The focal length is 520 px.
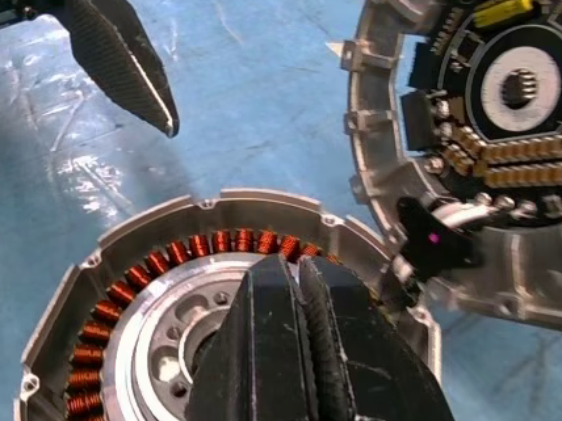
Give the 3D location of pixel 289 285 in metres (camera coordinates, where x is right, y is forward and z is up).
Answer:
(0.001, 0.082, -0.012)

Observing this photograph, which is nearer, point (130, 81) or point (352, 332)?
point (352, 332)

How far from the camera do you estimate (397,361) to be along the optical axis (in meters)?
0.068

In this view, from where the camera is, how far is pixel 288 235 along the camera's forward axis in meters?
0.136

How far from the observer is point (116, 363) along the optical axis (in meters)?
0.112

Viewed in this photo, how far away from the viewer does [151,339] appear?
11.5cm

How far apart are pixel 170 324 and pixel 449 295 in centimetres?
6.1

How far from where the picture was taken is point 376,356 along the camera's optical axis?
0.220 feet

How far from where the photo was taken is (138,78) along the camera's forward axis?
5.12 inches

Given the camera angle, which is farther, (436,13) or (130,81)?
(130,81)

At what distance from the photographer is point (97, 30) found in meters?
0.135

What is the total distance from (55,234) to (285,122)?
0.096 m

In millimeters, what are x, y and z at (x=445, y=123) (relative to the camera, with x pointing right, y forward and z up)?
(33, 109, 18)

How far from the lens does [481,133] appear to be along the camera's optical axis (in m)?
0.103

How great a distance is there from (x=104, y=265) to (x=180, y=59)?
0.471ft

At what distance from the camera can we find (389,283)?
11.9cm

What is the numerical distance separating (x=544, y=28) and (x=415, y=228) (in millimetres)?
44

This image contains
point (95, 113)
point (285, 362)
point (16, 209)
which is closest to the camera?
point (285, 362)

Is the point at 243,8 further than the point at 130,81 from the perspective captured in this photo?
Yes

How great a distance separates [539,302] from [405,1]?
2.53 inches

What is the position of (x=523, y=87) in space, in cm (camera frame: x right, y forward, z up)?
(4.2, 9.5, 2.2)

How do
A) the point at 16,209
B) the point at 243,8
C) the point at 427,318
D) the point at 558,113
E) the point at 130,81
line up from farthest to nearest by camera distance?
the point at 243,8 > the point at 16,209 > the point at 130,81 > the point at 427,318 > the point at 558,113

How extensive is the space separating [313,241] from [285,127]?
0.260 ft
